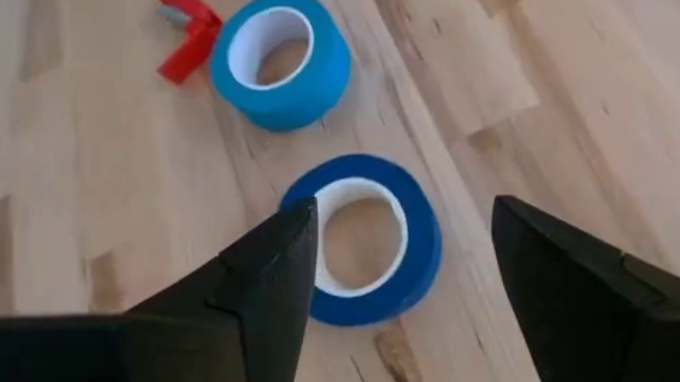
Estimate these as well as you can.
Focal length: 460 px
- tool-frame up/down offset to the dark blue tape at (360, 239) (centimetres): down: 5.2
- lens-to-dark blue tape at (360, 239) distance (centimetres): 19.0
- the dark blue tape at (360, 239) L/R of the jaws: left
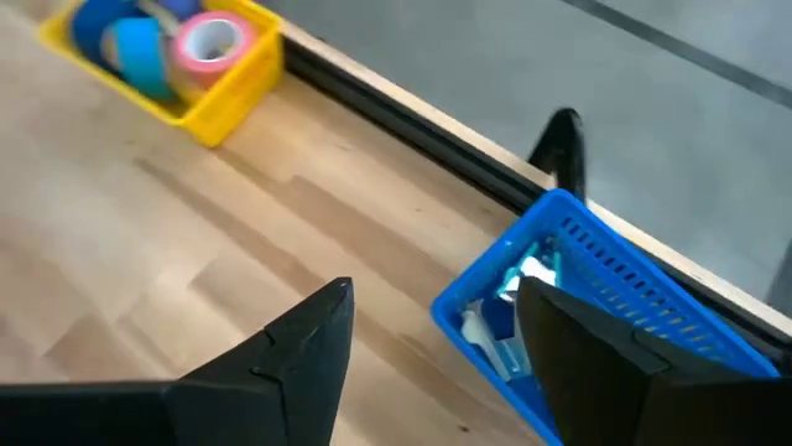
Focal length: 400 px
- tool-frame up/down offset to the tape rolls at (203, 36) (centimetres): up: 8.2
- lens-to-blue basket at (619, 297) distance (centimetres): 25.9
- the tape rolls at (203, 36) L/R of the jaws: left
